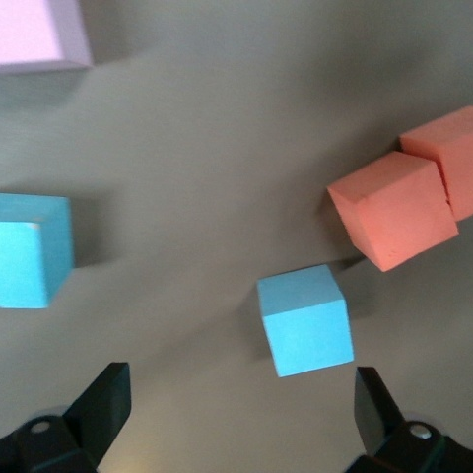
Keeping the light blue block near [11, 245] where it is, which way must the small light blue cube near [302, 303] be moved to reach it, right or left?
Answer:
Left
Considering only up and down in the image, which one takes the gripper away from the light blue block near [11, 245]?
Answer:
Down
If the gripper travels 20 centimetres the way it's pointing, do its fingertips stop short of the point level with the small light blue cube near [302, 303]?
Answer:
No
